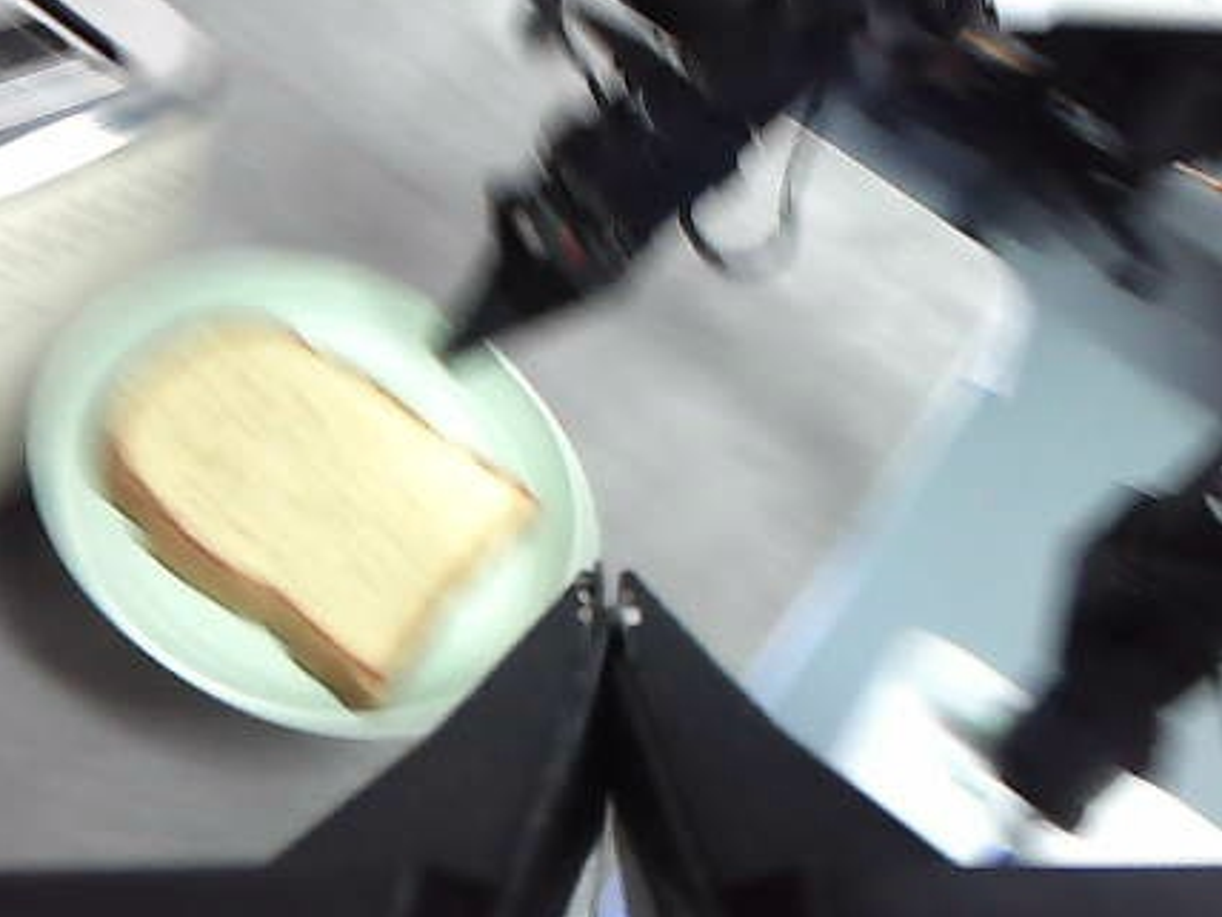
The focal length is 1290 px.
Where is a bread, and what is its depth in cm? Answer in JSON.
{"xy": [278, 478], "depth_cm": 51.6}
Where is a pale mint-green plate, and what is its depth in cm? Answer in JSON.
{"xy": [346, 309], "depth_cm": 58.0}
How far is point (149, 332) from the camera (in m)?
0.53
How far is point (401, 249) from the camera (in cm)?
74.1
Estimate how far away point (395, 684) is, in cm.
49.3
